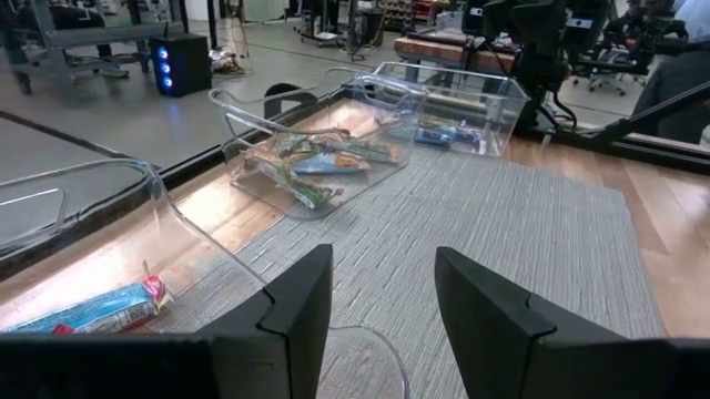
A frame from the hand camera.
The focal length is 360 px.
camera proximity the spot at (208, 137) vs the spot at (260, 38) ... spot at (208, 137)
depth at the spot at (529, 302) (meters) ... 0.07
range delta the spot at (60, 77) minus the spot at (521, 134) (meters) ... 2.36
